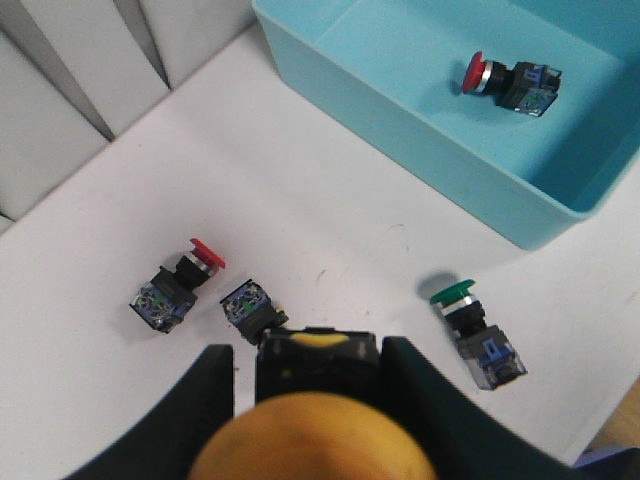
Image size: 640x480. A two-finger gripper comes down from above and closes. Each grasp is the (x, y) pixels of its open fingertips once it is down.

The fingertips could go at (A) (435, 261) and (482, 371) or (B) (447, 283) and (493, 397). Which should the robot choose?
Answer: B

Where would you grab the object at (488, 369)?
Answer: [[441, 352], [501, 322]]

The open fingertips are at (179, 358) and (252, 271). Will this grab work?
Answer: No

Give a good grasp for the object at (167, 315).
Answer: [[144, 326], [224, 252]]

